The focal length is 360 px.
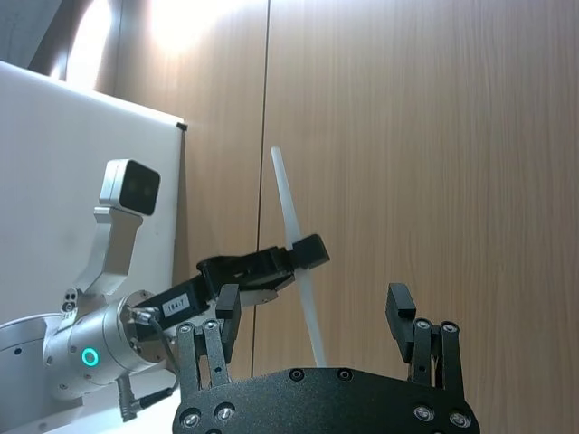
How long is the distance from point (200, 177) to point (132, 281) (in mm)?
307

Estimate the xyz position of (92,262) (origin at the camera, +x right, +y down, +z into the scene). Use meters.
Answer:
(-0.160, 0.037, 0.285)

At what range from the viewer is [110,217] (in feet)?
0.93

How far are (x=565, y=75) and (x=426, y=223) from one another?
0.22 metres

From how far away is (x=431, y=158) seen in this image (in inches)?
18.91

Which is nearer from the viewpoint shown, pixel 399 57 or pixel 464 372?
pixel 464 372

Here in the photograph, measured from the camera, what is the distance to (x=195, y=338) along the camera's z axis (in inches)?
5.66

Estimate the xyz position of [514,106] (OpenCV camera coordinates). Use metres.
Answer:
(0.261, -0.130, 0.412)

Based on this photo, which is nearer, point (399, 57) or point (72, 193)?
point (399, 57)

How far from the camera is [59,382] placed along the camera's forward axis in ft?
0.85

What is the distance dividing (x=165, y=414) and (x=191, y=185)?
1.754 feet

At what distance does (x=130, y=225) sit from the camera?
0.984 ft

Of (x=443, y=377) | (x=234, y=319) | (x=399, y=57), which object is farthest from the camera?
(x=399, y=57)

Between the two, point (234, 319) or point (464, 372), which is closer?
point (234, 319)

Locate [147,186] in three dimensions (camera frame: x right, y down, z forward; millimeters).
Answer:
(-124, -26, 306)

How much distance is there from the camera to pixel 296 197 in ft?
2.16

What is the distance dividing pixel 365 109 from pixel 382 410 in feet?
1.71

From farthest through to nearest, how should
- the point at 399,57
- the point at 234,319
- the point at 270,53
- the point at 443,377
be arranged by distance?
the point at 270,53
the point at 399,57
the point at 234,319
the point at 443,377

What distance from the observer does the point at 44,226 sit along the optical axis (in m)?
0.73

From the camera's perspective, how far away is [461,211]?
1.461 ft

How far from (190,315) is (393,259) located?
345 millimetres

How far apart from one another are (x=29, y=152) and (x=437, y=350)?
848 mm

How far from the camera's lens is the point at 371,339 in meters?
0.52
